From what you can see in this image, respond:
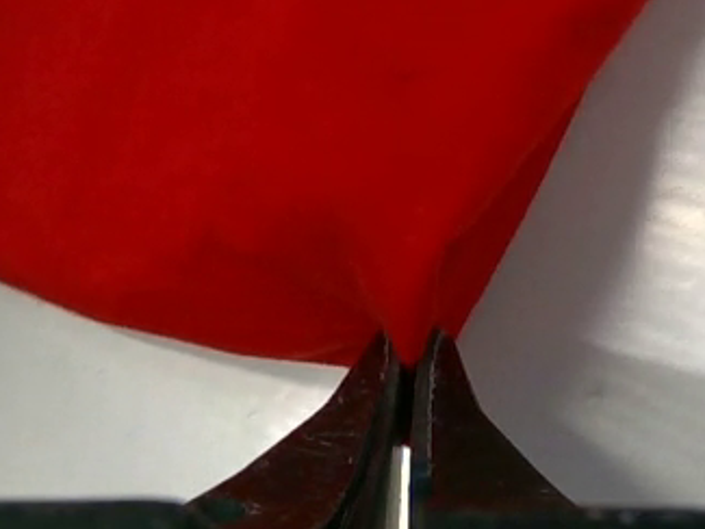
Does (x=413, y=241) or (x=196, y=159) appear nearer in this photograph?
(x=413, y=241)

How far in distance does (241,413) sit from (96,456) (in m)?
0.044

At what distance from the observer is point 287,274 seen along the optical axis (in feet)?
0.549

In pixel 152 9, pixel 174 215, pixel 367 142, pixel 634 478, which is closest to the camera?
pixel 634 478

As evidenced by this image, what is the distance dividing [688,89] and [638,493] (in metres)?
0.071

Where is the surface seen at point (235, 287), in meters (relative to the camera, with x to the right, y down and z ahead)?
(-0.023, 0.005, 0.176)

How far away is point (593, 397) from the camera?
0.479 ft

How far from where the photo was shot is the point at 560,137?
0.157m

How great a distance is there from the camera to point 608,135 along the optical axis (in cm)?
15.3

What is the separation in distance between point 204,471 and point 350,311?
0.056 meters

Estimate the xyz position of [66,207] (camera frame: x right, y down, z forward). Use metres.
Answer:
(-0.068, -0.014, 0.213)

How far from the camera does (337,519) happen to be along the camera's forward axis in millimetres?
74

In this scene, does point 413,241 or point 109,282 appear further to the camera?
point 109,282

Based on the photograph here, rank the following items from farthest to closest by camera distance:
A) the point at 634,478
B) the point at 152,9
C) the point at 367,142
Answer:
the point at 152,9, the point at 367,142, the point at 634,478

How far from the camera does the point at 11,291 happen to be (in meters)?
0.237

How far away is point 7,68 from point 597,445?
0.186m

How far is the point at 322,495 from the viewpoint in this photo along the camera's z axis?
8.2 centimetres

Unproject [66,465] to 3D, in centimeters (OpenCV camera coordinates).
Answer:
(-6.8, 4.8, 21.4)

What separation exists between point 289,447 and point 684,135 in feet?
0.302

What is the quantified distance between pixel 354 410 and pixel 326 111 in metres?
0.079

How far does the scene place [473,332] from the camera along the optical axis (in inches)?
6.33

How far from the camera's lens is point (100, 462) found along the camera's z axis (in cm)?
20.7
